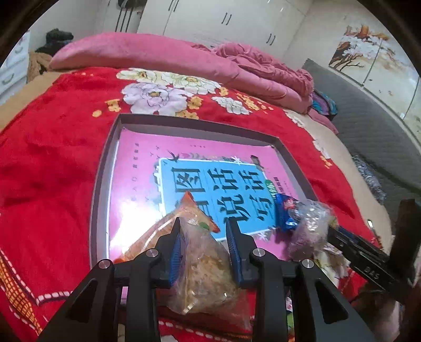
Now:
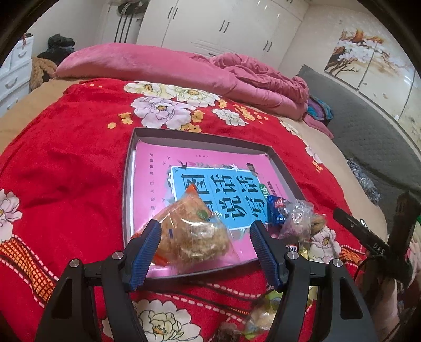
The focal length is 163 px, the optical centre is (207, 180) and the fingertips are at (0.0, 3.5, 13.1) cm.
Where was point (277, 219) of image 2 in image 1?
[287, 223]
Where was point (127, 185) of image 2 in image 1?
[103, 181]
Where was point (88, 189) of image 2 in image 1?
[63, 185]
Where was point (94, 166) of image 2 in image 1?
[70, 159]
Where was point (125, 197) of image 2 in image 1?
[100, 195]
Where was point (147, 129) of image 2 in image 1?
[133, 115]
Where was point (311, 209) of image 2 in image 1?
[327, 212]
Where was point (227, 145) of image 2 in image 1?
[228, 135]
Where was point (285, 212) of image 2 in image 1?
[296, 215]
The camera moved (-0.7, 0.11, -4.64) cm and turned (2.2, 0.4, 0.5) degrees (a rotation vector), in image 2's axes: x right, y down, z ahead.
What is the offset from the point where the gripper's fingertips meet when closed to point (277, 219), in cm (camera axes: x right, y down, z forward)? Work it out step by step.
Match in image 1: (287, 223)
Lens distortion: too large to triangulate
Depth by eye: about 23.0 cm
Right of the camera: about 10.8 cm
Down from the camera: about 6.0 cm
From the fingertips = (right, down, depth) - fingertips = (10.8, 6.0, 23.0) - (0.0, 3.5, 13.1) = (10.8, 2.5, 9.9) cm
Between the fingers? no
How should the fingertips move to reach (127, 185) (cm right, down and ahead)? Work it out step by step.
Match in image 1: (103, 181)
Lens distortion: too large to triangulate
Depth by eye: about 19.1 cm
Right of the camera: about -10.2 cm
Down from the camera: about 0.7 cm
From the fingertips = (right, down, depth) - fingertips = (-10.2, 0.7, 19.1) - (0.0, 3.5, 13.1) = (-10.2, -2.8, 6.0) cm
Between the fingers? no
